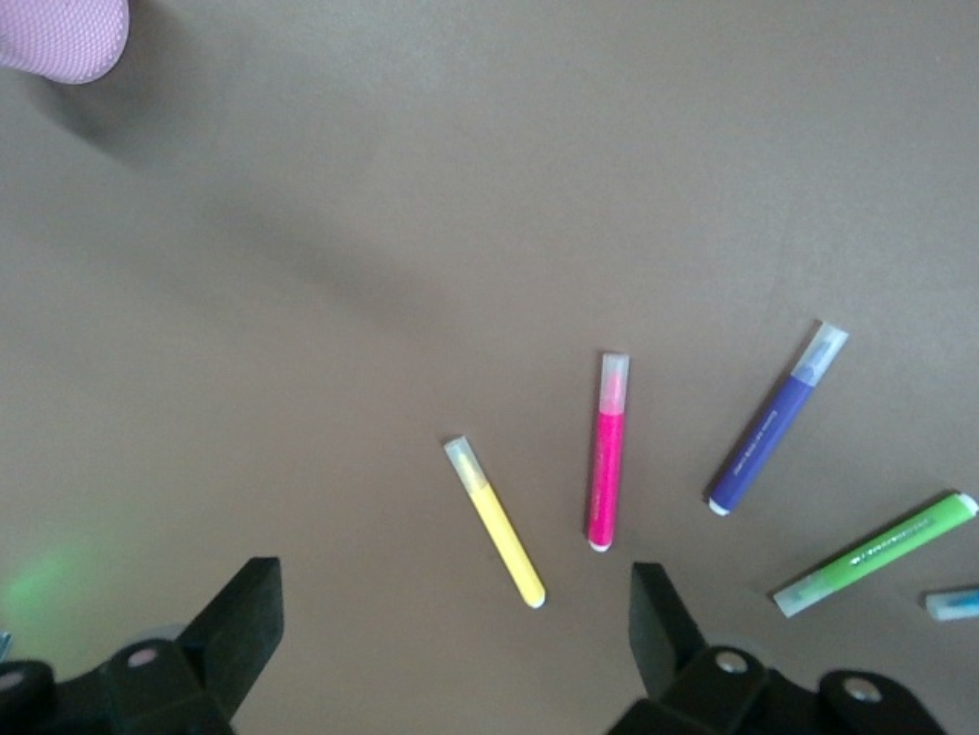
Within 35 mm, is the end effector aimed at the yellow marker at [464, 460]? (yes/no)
yes

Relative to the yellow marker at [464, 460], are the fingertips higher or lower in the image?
lower

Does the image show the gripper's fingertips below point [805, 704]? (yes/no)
no

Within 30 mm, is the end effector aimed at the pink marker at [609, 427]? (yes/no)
no

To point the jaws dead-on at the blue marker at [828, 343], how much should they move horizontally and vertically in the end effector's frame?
right 20.0 cm, then up 6.4 cm

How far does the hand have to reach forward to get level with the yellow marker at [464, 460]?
about 21.7 cm

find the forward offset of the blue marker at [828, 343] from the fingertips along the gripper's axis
about 17.7 cm

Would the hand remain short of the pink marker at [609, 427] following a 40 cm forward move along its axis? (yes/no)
no

